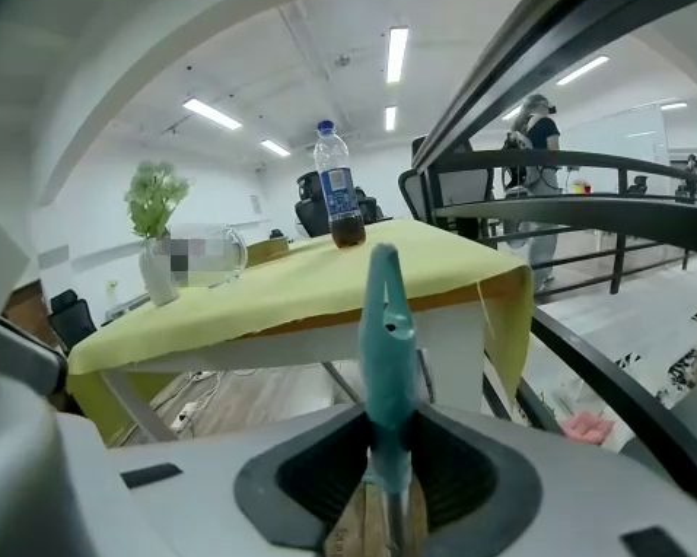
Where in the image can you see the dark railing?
(602,165)

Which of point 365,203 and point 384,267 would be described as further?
point 365,203

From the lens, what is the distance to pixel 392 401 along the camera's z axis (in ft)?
0.272

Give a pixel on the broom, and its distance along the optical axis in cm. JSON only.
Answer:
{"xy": [385, 318], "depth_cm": 8.0}

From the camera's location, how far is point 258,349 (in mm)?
194

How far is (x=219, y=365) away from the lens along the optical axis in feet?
0.696

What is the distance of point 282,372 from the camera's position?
1.401 meters

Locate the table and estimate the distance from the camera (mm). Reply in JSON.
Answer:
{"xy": [282, 293], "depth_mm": 195}

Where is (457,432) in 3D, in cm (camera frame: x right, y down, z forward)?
(3.9, 5.8, 6.4)

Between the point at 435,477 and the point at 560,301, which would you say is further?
the point at 560,301

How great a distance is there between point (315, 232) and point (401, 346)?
57.94 inches

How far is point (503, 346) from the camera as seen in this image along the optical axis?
0.157 metres

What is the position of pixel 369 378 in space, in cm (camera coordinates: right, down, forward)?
(0.8, 4.1, 8.4)

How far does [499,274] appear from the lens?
0.131 meters

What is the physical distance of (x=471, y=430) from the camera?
0.063m

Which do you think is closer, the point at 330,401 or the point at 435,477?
the point at 435,477

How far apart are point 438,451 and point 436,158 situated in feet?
2.440

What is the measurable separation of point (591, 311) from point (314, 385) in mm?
1733

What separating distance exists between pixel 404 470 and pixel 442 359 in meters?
0.121

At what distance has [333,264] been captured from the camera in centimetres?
27.0
